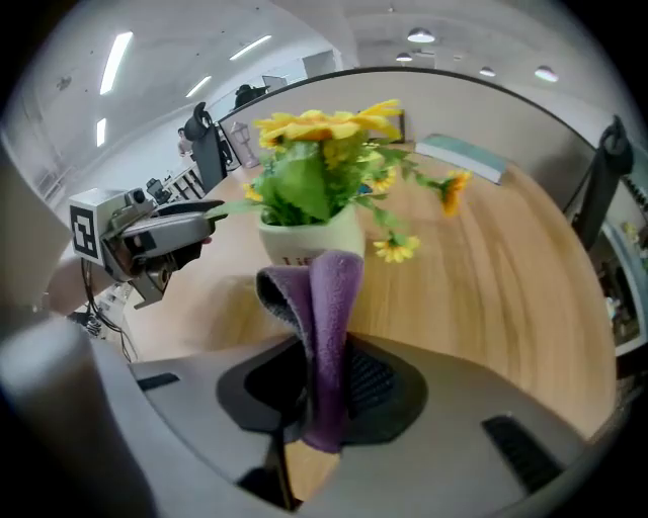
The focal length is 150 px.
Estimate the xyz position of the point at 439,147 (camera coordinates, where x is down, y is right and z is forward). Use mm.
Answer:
(-284, 304, 292)

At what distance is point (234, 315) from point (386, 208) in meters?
0.276

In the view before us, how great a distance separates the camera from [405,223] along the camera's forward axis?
209mm

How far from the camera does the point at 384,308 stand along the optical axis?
0.488 feet

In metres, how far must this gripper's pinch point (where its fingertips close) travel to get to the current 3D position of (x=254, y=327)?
0.101

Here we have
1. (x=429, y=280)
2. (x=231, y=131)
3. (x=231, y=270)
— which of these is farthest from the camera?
(x=231, y=131)

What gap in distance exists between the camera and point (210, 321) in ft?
0.579

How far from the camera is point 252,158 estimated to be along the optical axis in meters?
0.537

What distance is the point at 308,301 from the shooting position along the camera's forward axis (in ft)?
0.309

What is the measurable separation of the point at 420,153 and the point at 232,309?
1.851ft

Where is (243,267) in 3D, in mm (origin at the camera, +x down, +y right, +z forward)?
(20, -126, 221)

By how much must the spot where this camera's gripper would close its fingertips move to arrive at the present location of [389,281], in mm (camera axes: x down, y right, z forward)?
(-23, 81, 58)

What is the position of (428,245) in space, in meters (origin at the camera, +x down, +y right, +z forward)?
(-0.013, 0.139, 0.179)

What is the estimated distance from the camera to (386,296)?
0.155 metres

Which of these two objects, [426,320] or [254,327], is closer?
[426,320]

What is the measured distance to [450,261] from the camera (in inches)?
6.26

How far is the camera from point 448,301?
5.29 inches

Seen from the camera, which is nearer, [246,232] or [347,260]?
[347,260]

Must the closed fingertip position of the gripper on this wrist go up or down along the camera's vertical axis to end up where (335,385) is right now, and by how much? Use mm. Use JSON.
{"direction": "down", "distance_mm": 26}

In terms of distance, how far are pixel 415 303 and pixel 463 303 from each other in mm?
57

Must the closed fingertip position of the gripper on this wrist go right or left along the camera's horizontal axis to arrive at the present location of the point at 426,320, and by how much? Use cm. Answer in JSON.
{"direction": "right", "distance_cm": 11.1}

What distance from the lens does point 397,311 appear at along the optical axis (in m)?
0.144

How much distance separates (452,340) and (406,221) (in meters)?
0.168

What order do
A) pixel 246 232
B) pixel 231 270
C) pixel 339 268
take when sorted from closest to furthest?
pixel 339 268
pixel 231 270
pixel 246 232

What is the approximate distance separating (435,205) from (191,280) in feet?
1.492

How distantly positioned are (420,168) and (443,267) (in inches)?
10.72

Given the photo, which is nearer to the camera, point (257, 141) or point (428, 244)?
point (428, 244)
